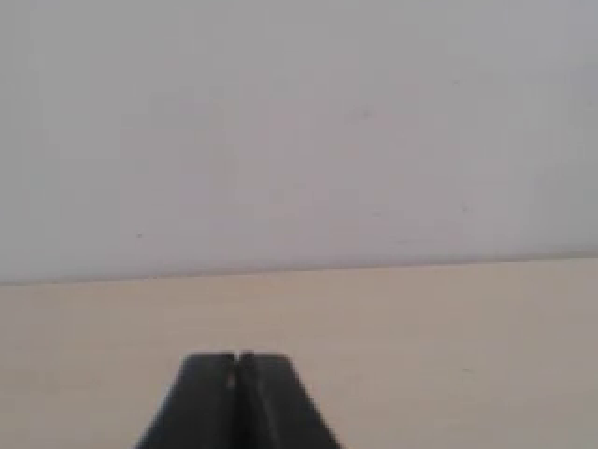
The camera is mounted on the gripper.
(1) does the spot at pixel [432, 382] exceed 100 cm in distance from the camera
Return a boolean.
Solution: false
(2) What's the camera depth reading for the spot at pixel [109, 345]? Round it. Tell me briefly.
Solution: Around 60 cm.
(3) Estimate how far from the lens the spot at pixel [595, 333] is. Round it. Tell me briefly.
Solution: About 62 cm.
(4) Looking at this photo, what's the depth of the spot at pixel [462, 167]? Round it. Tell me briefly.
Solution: 68 cm or so.
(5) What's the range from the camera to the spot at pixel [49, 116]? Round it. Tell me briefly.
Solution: Looks like 62 cm.
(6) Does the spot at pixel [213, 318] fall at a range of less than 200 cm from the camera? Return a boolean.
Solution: true
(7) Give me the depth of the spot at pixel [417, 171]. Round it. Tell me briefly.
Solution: I'd say 68 cm.
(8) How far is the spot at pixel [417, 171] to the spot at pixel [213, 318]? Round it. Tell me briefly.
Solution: roughly 18 cm
